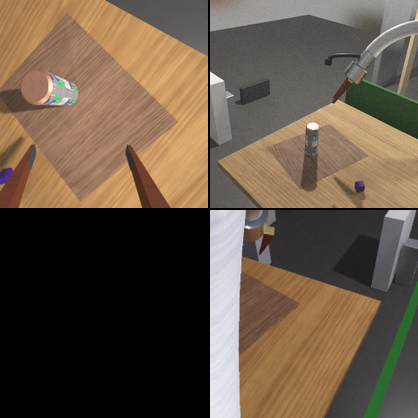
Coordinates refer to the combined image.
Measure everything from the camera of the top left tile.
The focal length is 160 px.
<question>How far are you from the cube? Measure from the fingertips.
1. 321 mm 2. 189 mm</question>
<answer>1</answer>
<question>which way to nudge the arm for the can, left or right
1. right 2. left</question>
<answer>2</answer>
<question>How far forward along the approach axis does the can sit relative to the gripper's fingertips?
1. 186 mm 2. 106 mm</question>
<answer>2</answer>
